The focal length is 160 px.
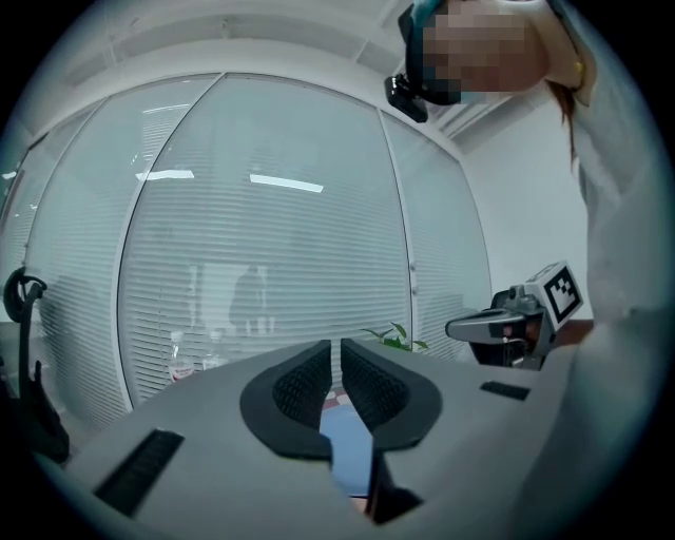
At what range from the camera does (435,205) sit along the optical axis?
2.823 feet

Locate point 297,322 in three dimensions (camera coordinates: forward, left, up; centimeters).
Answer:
(47.2, 11.9, -17.5)

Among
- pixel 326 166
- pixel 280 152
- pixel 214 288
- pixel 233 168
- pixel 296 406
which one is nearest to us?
pixel 296 406

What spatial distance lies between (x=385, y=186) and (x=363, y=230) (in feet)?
0.980

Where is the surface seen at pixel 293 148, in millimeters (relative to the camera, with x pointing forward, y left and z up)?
(554, 174, 487)

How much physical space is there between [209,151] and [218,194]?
0.216 meters

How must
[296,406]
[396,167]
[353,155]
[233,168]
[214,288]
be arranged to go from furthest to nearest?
[396,167], [353,155], [233,168], [214,288], [296,406]

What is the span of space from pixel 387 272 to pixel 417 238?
265 mm

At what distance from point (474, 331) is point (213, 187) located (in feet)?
2.363

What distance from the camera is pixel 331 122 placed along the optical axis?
66.3 centimetres

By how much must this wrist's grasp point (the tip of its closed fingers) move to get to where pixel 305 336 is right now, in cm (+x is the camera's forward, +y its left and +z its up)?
(36.0, 10.5, -17.0)

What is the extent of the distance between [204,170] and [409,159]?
1.098 meters

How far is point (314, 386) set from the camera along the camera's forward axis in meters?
0.079

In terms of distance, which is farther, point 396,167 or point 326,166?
point 396,167

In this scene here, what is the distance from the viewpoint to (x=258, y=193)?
0.479 metres

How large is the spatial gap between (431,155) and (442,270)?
989 mm

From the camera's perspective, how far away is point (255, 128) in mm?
502

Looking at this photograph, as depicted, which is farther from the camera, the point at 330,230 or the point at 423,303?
the point at 423,303

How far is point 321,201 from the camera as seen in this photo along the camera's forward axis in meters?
0.561

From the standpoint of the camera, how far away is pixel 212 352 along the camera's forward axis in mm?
342

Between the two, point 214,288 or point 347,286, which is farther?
point 347,286

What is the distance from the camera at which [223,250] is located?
0.416m

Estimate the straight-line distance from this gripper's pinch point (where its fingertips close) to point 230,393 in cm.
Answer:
8.2

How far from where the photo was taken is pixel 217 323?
1.252 feet

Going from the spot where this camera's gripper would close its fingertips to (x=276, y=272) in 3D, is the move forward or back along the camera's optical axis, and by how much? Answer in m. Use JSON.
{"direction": "forward", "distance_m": 0.361}

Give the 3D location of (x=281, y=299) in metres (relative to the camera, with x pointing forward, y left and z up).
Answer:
(0.466, 0.169, -0.101)

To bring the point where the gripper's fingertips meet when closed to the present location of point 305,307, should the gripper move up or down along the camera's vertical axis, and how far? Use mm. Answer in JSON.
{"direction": "down", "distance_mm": 78}
